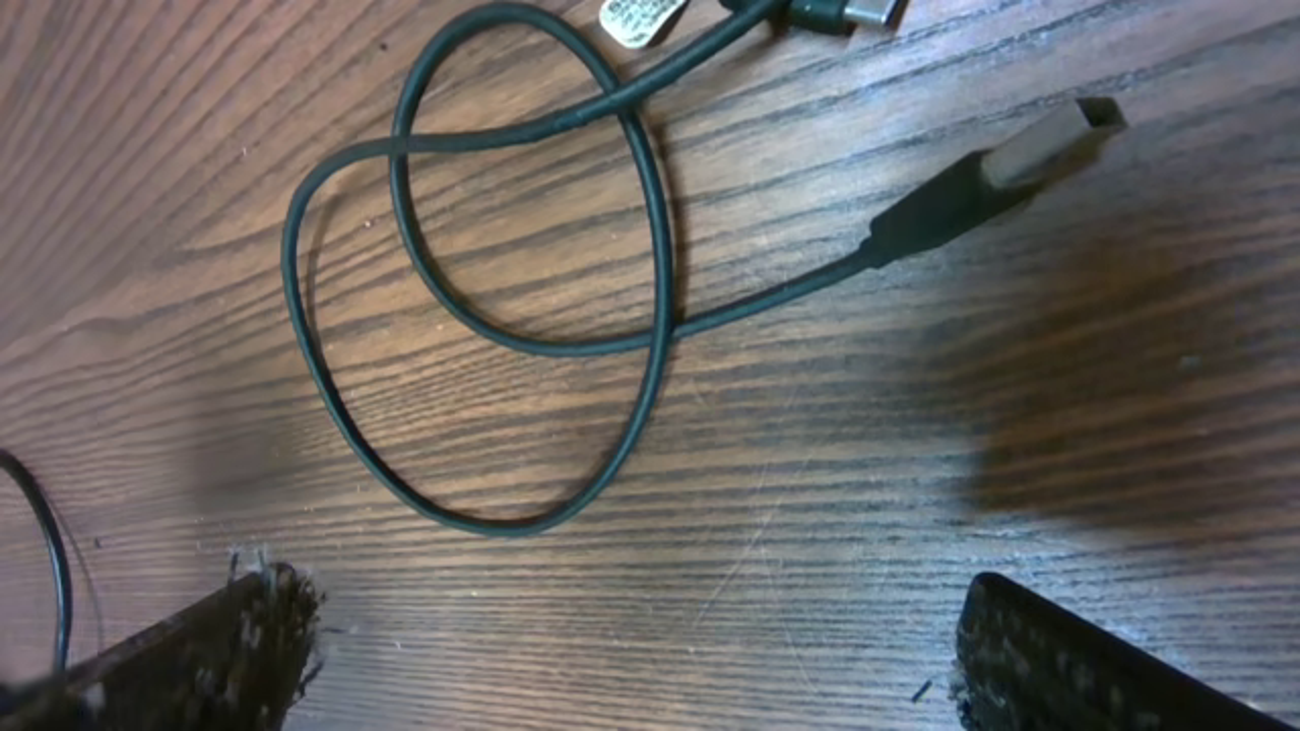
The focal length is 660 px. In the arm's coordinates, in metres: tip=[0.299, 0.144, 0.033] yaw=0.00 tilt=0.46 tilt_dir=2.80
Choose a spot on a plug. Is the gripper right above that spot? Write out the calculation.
Plug: pixel (1000, 175)
Going straight down, the gripper lands at: (735, 484)
Error right in the picture ~ 0.038 m
Error up in the picture ~ 0.060 m
Picture right, in the arm's axes = (cos(yaw), sin(yaw)) = (cos(0.00), sin(0.00)) = (1.000, 0.000)
Picture up, in the arm's axes = (-sin(yaw), cos(yaw)) = (0.000, 1.000)
Move = error right * picture right + error up * picture up = 0.038 * (1.000, 0.000) + 0.060 * (0.000, 1.000) = (0.038, 0.060) m
Target = tip + move = (0.299, 0.144) + (0.038, 0.060) = (0.337, 0.204) m
Distance to move = sqrt(0.038**2 + 0.060**2) = 0.071 m
Lined up (within 0.02 m)? 0.071 >= 0.02, so no
